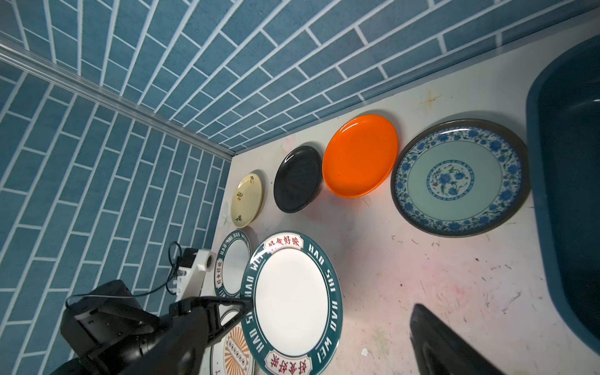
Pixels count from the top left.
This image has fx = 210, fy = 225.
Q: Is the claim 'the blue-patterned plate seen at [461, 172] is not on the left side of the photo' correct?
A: yes
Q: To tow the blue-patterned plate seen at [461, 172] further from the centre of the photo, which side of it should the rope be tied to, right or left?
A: right
